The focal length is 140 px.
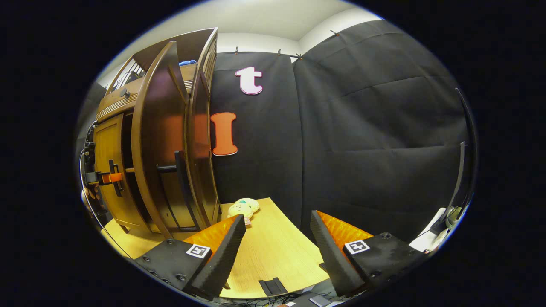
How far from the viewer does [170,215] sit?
11.6 cm

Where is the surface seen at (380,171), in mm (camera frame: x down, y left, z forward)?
(82, -514, 506)

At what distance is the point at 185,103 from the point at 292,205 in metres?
0.996

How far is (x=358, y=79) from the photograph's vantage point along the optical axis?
540 millimetres

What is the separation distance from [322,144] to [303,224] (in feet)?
2.406

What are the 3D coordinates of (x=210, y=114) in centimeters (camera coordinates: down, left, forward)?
(-32.2, 42.8, 80.8)

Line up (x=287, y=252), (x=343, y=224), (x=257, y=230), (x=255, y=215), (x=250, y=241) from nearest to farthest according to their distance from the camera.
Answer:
(x=343, y=224) < (x=287, y=252) < (x=250, y=241) < (x=257, y=230) < (x=255, y=215)

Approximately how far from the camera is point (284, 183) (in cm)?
97.6

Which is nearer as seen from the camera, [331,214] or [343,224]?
[343,224]

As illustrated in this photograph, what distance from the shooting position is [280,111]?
0.945 m

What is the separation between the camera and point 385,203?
46.5 cm

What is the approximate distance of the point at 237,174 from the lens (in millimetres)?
900

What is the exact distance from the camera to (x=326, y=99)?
76.0 centimetres

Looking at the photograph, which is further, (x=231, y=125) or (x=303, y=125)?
(x=303, y=125)

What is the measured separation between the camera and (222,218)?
653 millimetres

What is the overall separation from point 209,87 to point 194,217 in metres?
0.798

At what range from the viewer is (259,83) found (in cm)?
90.0

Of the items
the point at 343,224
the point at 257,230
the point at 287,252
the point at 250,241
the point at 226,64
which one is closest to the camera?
the point at 343,224

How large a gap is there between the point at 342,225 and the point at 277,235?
487mm

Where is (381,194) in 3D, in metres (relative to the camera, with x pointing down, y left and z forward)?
(0.210, -0.526, 0.494)

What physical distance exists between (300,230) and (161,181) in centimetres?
118.6

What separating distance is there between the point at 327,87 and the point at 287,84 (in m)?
0.359

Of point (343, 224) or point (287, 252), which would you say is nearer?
point (343, 224)
